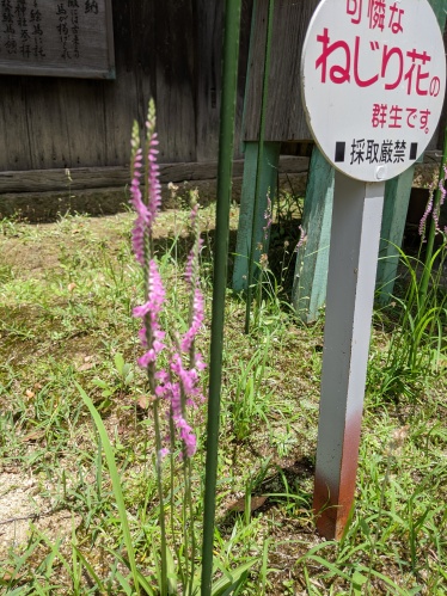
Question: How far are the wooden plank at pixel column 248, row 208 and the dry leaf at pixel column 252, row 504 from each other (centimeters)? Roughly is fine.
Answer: About 83 centimeters, straight-line.

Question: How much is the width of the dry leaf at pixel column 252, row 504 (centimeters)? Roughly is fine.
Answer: Looks like 2 centimeters.

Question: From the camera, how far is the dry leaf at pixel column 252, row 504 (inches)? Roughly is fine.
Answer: I'd estimate 44 inches.

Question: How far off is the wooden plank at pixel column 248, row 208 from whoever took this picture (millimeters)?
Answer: Roughly 1778 millimeters from the viewpoint.

